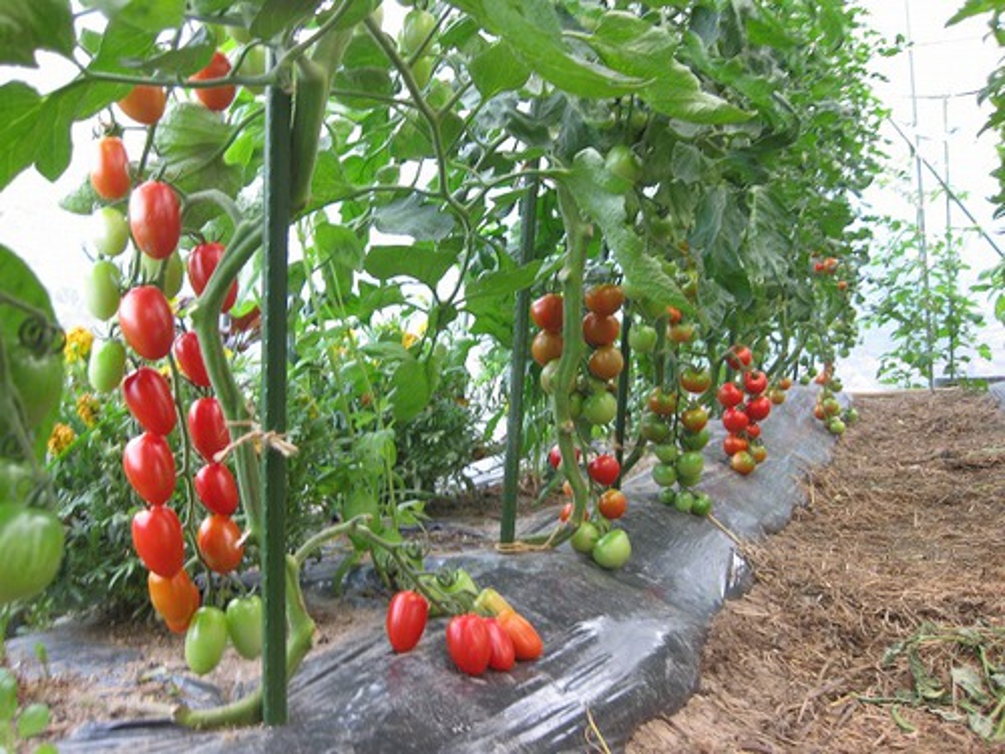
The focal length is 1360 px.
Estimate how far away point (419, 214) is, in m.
1.313
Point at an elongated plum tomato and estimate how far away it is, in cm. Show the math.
Position in the image: (155, 218)
Edges: (149, 181), (159, 258)
Size in pixels = sqrt((159 - 149)^2 + (258 - 181)^2) = 78 px
Physical size: about 4.7 cm
Depth = focal length * physical size / size in pixels = 1360 * 4.7 / 78 = 81.9 cm
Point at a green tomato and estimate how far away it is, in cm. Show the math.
Position in the image: (206, 640)
Edges: (197, 674), (212, 608)
Size in pixels = sqrt((212 - 197)^2 + (674 - 608)^2) = 68 px
Physical size: about 4.7 cm
Depth = focal length * physical size / size in pixels = 1360 * 4.7 / 68 = 94.0 cm
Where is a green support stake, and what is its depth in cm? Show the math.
Position in the image: (274, 401)
Edges: (274, 87), (274, 720)
Size in pixels = 720 - 87 = 633 px
Physical size: about 44.4 cm
Depth = focal length * physical size / size in pixels = 1360 * 44.4 / 633 = 95.4 cm
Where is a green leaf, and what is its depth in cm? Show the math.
Position in the image: (658, 69)
Edges: (599, 23), (738, 121)
Size in pixels = sqrt((738 - 599)^2 + (121 - 23)^2) = 170 px
Physical size: about 11.5 cm
Depth = focal length * physical size / size in pixels = 1360 * 11.5 / 170 = 92.0 cm
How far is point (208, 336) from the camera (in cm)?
94.9
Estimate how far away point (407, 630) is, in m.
1.158
